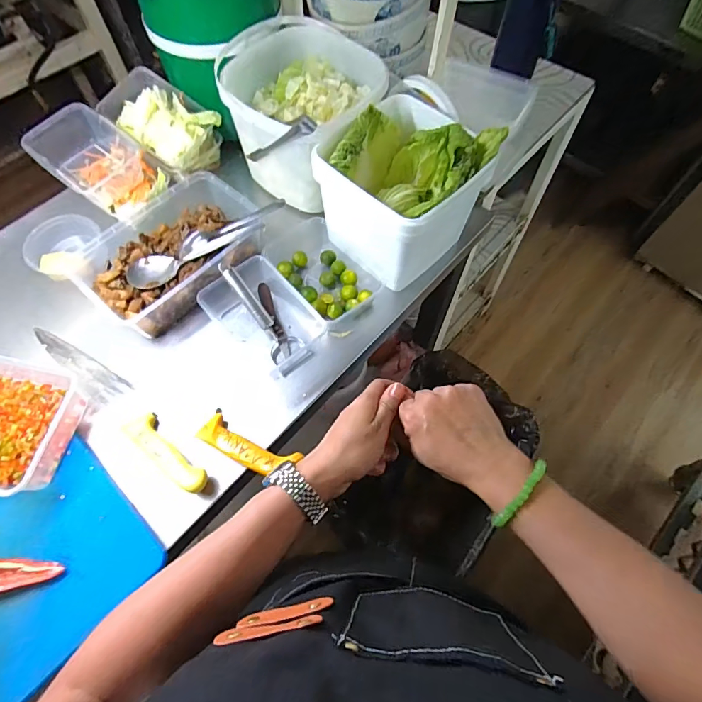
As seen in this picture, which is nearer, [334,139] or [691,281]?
[334,139]

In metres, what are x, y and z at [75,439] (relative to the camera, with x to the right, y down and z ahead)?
(-0.353, 0.114, 0.548)

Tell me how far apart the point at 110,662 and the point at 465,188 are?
22.93 inches

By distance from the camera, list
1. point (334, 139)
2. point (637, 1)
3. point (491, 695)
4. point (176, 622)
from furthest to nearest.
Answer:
point (637, 1), point (334, 139), point (176, 622), point (491, 695)

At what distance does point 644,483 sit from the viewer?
126.5cm

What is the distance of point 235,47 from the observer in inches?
25.50

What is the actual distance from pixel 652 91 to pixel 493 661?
1.751 m

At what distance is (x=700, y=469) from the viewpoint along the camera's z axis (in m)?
1.151

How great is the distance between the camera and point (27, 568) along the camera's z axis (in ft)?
1.559

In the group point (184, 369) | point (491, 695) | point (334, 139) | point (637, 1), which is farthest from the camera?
point (637, 1)

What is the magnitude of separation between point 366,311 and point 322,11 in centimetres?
47.9

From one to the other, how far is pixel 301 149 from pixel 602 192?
1493 mm

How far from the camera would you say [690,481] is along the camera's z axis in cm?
117.7

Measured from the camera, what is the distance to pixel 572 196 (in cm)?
175.4

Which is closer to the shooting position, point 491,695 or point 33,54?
point 491,695

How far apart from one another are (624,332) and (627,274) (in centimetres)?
23.1

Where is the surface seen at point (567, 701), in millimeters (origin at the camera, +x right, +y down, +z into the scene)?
(103, 166, 203)

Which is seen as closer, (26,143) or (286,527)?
(286,527)

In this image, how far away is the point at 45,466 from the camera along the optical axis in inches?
20.47

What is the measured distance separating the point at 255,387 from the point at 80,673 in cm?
36.6

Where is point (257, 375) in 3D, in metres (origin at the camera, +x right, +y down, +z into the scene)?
(-0.135, 0.035, 0.615)

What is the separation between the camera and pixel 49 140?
0.683 m

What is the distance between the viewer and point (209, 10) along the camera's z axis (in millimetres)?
648
